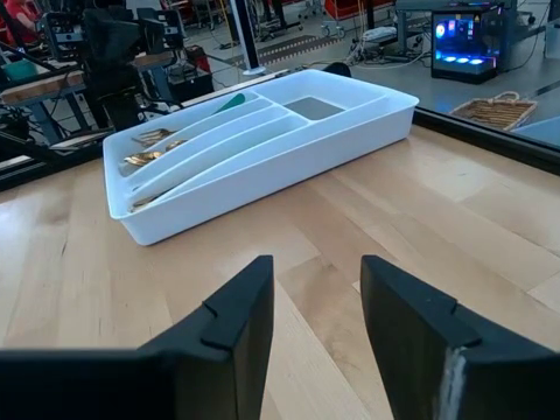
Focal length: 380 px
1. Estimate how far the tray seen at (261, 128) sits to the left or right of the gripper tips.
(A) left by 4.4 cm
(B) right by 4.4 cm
A
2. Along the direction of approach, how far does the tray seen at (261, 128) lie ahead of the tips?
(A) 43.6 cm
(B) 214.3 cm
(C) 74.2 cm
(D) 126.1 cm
A
